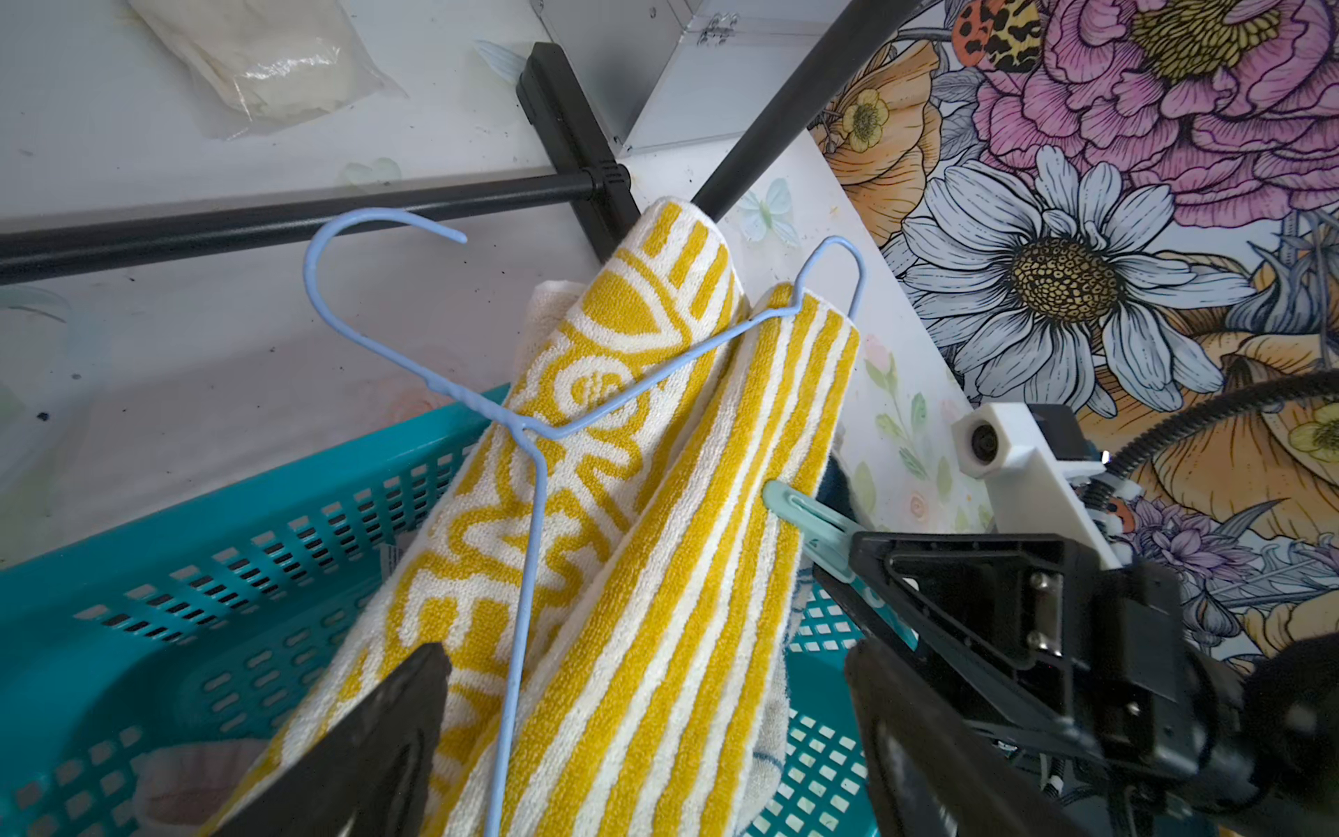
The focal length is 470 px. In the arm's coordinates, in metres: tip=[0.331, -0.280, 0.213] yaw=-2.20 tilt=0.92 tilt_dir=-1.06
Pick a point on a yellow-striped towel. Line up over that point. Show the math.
Yellow-striped towel: at (667, 565)
Spot straight below the gripper: (553, 638)
Gap right in the picture ≈ 0.034 m
Gap up in the picture ≈ 0.021 m
Picture right, in the arm's axes = (cos(yaw), sin(yaw)) = (cos(-2.20), sin(-2.20)) = (-0.589, -0.808)
Picture up, in the arm's axes = (-sin(yaw), cos(yaw)) = (0.808, -0.589)
Move = gap right × picture right + gap up × picture up = 0.034 × (-0.589, -0.808) + 0.021 × (0.808, -0.589) = (-0.003, -0.040) m
New position = tip + move = (0.331, -0.280) + (-0.003, -0.040) = (0.328, -0.320) m
Distance to move = √((-0.003)² + (-0.040)²) = 0.040 m
Lined up before moving (within 0.02 m)? 0.040 ≥ 0.02, so no
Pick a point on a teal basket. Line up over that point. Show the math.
Teal basket: at (174, 629)
Spot straight below the gripper: (553, 638)
Gap right in the picture ≈ -0.119 m
Gap up in the picture ≈ 0.001 m
Picture right, in the arm's axes = (cos(yaw), sin(yaw)) = (cos(-2.20), sin(-2.20)) = (-0.589, -0.808)
Picture up, in the arm's axes = (-sin(yaw), cos(yaw)) = (0.808, -0.589)
Move = gap right × picture right + gap up × picture up = -0.119 × (-0.589, -0.808) + 0.001 × (0.808, -0.589) = (0.071, 0.096) m
New position = tip + move = (0.331, -0.280) + (0.071, 0.096) = (0.402, -0.184) m
Distance to move = √(0.071² + 0.096²) = 0.119 m
Lined up before moving (within 0.02 m)? 0.119 ≥ 0.02, so no
